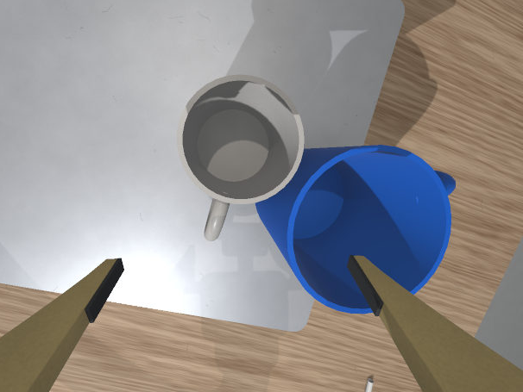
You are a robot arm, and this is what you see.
**How much should the end effector move right or left, up or down, and forward or back to get to the mug at <239, 143>? Use mm.**
right: 2 / up: 8 / forward: 140

**Current distance from fingertips to the mug at <360, 220>? Use mm.**
149

**how much do i slide the jaws over and up or down so they're lined up on pixel <223, 78>
Use mm.**
left: 7 / up: 62

